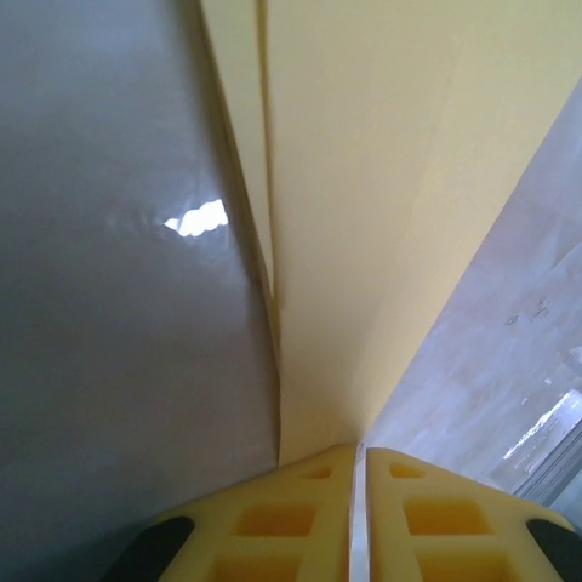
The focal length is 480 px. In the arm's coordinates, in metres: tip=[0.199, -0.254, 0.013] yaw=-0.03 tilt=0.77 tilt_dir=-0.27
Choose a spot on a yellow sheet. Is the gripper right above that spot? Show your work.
Yellow sheet: at (410, 112)
Where the gripper would land: (351, 461)
Gap right in the image ≈ 0.010 m
Gap up in the image ≈ 0.066 m
Image right, in the arm's axes = (cos(yaw), sin(yaw)) = (cos(-0.03), sin(-0.03)) = (1.000, -0.030)
Image up, in the arm's axes = (-sin(yaw), cos(yaw)) = (0.030, 1.000)
Move = gap right * image right + gap up * image up = 0.010 * (1.000, -0.030) + 0.066 * (0.030, 1.000) = (0.012, 0.066) m
Goal = tip + move = (0.199, -0.254) + (0.012, 0.066) = (0.211, -0.188) m
Distance to move = sqrt(0.012^2 + 0.066^2) = 0.067 m
Lined up (within 0.02 m)? 0.067 >= 0.02, so no
